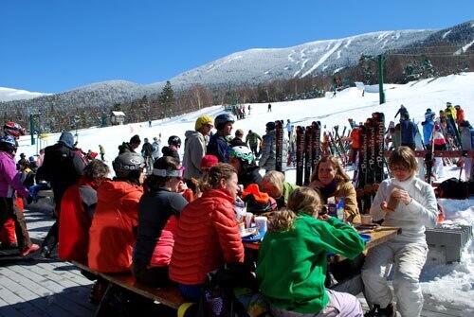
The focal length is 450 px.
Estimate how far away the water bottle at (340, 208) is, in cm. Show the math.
Edge pixels: (340, 197), (341, 220)
Real size ≈ 17.6 cm
Apparent size = √((341 − 340)² + (220 − 197)²) = 23 px
Distance = focal length × real size ÷ apparent size = 450 × 17.6 ÷ 23 = 344.3 cm
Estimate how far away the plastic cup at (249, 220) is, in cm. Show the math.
Edge pixels: (249, 212), (247, 228)
Real size ≈ 12.4 cm
Apparent size = √((249 − 247)² + (228 − 212)²) = 16 px
Distance = focal length × real size ÷ apparent size = 450 × 12.4 ÷ 16 = 348.8 cm
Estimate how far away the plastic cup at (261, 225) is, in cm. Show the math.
Edge pixels: (260, 215), (260, 232)
Real size ≈ 12.2 cm
Apparent size = 232 − 215 = 17 px
Distance = focal length × real size ÷ apparent size = 450 × 12.2 ÷ 17 = 322.9 cm
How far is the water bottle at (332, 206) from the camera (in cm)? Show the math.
Edge pixels: (332, 196), (333, 216)
Real size ≈ 15.1 cm
Apparent size = √((333 − 332)² + (216 − 196)²) = 20 px
Distance = focal length × real size ÷ apparent size = 450 × 15.1 ÷ 20 = 339.8 cm
